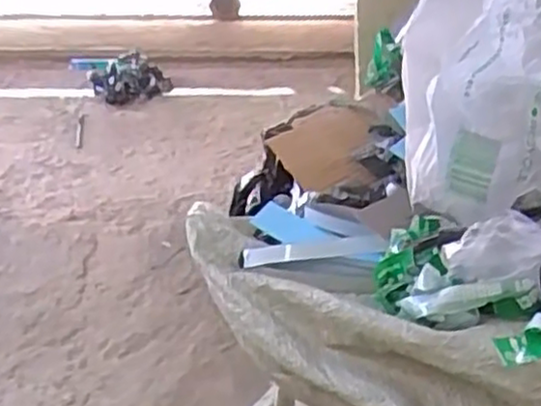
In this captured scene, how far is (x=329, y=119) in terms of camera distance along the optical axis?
2.792 ft

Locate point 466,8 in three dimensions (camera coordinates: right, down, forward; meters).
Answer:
(0.161, -0.160, 0.597)

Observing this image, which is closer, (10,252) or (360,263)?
(360,263)

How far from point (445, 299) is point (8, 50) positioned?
65.10 inches

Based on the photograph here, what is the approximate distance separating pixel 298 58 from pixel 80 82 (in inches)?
19.43

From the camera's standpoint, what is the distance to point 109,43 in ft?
6.16

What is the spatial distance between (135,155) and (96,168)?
7.3 centimetres

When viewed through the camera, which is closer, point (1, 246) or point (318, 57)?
point (1, 246)

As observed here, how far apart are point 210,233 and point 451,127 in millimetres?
258

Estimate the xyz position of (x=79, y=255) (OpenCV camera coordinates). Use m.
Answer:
(-0.283, 0.078, 1.147)

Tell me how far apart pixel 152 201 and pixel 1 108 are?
2.047 ft

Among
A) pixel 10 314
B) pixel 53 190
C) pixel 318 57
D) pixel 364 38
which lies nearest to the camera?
pixel 364 38

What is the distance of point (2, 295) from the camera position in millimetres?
1084

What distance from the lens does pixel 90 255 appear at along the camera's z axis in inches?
44.19

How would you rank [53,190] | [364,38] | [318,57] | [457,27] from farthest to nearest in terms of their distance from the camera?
[318,57] → [53,190] → [364,38] → [457,27]

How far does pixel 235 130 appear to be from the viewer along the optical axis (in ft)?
4.67

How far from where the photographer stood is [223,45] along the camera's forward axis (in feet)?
5.88

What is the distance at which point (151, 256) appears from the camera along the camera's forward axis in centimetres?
111.6

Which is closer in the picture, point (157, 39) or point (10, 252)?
point (10, 252)

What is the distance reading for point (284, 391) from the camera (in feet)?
2.93

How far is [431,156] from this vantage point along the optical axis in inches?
24.16

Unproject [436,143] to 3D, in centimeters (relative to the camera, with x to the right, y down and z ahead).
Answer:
(13.8, -5.0, 61.2)

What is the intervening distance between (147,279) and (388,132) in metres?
0.45
